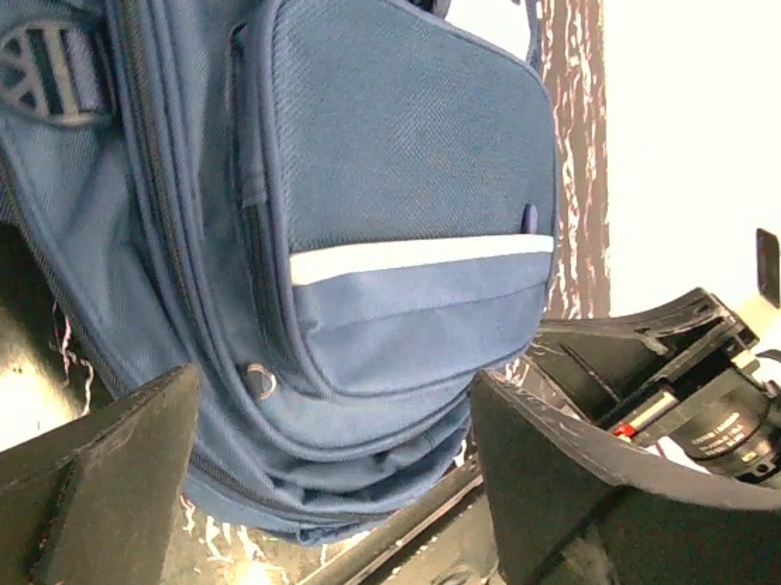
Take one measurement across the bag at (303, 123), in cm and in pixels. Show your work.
True size ≈ 18.7 cm
Edge pixels: (70, 319), (434, 15)
Size in the image = √((434 − 70)² + (319 − 15)²) = 474 px
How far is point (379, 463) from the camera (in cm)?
26.7
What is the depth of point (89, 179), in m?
0.182
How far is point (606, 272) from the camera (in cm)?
70.8
